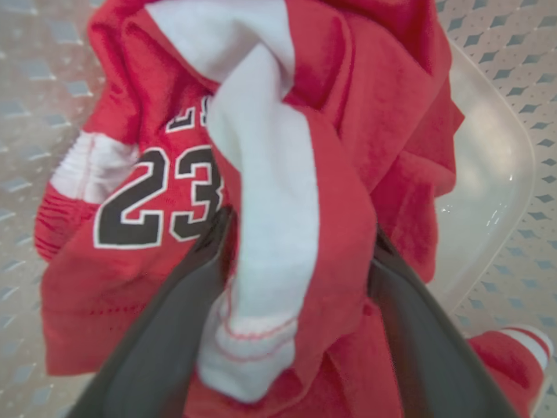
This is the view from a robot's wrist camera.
Does the point at 21,330 or the point at 445,281 sit farther from the camera?
=> the point at 445,281
How much distance separates the camera from the point at 530,119?
=> 14.9 cm
From the point at 530,119, how far is the point at 445,281?
=> 10.8 cm
